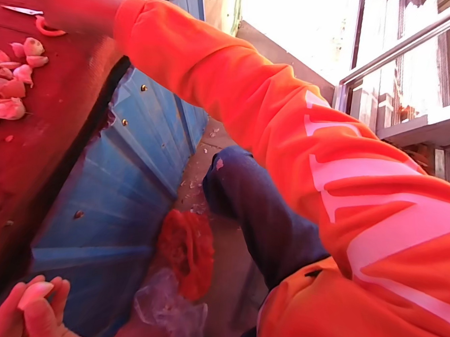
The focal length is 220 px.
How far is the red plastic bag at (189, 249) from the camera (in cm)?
83.8
